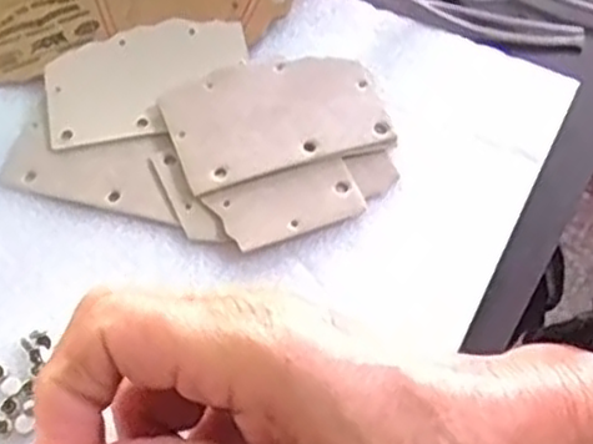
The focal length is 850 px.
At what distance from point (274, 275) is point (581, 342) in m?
0.114

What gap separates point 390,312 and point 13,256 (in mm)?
143

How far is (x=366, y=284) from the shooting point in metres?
0.312

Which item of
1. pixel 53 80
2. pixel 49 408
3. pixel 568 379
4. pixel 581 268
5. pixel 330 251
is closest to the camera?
pixel 49 408

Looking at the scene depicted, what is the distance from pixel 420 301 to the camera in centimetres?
31.1

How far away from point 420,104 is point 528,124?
4.5 centimetres

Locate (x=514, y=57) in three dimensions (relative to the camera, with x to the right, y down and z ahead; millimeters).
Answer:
(93, -70, 365)

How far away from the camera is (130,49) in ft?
1.179

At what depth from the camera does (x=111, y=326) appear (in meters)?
0.201

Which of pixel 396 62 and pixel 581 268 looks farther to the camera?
pixel 581 268

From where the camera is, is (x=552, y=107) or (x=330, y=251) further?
(x=552, y=107)

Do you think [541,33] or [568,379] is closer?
[568,379]

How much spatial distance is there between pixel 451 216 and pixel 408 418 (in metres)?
0.138

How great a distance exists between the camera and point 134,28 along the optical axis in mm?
365

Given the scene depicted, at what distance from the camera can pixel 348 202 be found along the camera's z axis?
32.1 cm

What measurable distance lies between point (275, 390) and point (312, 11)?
230 millimetres

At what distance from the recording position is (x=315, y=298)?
30.8 centimetres

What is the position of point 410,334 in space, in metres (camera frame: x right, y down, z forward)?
(0.041, 0.040, 0.304)

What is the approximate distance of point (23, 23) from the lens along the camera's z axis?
1.231ft

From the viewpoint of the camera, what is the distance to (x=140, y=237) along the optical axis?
320mm

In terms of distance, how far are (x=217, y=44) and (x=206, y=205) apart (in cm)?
8.2

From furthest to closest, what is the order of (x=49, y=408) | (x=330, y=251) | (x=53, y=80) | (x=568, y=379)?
(x=53, y=80) → (x=330, y=251) → (x=568, y=379) → (x=49, y=408)

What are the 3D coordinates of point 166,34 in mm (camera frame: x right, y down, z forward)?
(-56, -81, 365)
